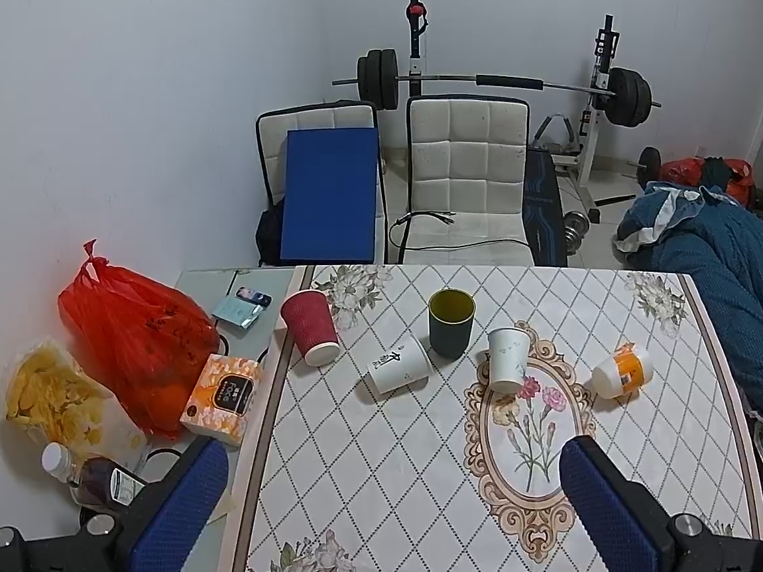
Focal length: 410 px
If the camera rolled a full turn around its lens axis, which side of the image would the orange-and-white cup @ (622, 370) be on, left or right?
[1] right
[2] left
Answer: [1]
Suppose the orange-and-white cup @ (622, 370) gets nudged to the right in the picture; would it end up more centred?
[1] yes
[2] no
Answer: [2]
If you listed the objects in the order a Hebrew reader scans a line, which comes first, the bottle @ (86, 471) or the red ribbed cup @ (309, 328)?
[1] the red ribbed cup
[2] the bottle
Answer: [1]
